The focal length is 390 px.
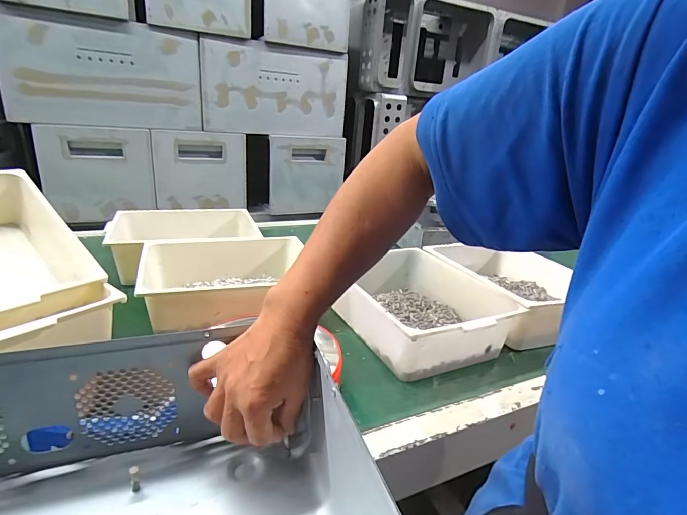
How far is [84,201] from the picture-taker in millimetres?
1261

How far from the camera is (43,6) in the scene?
1.09 metres

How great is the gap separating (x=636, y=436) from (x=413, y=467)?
459mm

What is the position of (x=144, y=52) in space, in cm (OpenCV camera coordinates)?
(-62.6, -64.5, 123.4)

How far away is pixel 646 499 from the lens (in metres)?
0.14

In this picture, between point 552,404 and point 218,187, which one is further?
point 218,187

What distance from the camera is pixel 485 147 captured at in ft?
0.87

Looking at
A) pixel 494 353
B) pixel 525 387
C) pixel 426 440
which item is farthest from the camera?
pixel 494 353

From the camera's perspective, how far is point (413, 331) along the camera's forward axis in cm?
60.8

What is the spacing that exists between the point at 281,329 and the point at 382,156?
0.538ft

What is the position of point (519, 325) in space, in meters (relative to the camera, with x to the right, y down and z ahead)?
(0.332, 0.128, 0.742)

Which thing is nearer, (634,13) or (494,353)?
(634,13)

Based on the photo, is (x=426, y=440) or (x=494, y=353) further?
(x=494, y=353)

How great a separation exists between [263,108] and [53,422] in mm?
1270

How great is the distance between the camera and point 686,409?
13.9 centimetres

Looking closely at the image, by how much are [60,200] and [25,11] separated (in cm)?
52.1

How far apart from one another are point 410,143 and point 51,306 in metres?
0.62

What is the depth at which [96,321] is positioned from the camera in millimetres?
637

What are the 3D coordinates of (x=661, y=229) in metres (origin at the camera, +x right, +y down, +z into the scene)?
(0.138, -0.012, 0.171)

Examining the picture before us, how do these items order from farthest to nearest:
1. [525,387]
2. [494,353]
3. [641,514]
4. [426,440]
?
1. [494,353]
2. [525,387]
3. [426,440]
4. [641,514]

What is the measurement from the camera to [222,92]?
1.34 meters

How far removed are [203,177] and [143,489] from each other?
1225mm

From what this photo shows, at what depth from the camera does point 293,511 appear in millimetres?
310
